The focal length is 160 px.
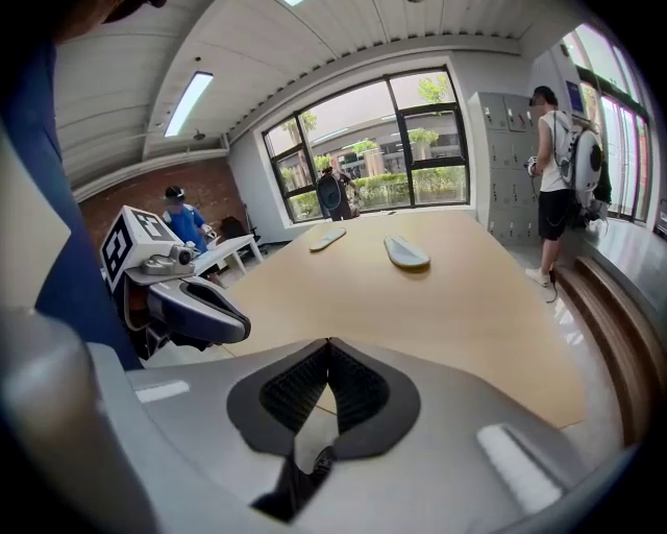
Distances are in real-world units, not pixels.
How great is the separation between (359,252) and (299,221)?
10.074 feet

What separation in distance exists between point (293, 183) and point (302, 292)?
10.298ft

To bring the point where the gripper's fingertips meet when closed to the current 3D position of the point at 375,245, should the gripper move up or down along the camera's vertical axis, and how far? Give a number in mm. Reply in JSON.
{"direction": "up", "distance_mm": 116}

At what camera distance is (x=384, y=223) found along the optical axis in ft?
2.63

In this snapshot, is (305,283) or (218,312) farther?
(305,283)

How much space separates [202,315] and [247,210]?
410.7 centimetres

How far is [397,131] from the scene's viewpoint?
1844 millimetres

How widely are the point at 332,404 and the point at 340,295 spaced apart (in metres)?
0.24

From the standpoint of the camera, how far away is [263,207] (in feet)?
10.62

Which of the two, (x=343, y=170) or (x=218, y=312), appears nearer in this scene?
(x=218, y=312)

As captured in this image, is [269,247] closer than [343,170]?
No

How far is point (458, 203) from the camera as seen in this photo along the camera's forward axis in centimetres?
195.6

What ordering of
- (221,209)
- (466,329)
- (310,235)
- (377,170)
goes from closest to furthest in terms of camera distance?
1. (466,329)
2. (310,235)
3. (377,170)
4. (221,209)

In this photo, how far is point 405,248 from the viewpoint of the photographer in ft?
1.41

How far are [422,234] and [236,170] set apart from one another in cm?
402.5

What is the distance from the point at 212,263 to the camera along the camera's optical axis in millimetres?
1220

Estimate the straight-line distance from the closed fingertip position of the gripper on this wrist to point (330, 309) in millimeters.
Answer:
246

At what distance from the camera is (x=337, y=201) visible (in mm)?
2005

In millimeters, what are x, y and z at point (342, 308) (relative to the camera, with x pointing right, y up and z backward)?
(23, -103, -341)

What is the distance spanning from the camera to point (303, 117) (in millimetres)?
2187

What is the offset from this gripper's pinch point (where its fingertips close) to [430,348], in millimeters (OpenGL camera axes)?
(161, -82, -95)

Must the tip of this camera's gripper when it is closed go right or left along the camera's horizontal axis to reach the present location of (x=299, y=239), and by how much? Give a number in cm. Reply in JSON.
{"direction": "left", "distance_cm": 19.1}

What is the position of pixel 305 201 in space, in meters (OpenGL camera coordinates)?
(-0.542, 1.253, -3.119)

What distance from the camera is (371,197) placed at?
2590 millimetres

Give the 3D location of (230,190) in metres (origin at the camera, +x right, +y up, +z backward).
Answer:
(-2.345, 1.664, -3.088)

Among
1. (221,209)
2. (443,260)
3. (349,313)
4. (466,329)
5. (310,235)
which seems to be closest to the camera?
(466,329)

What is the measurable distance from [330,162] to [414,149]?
1.40 metres
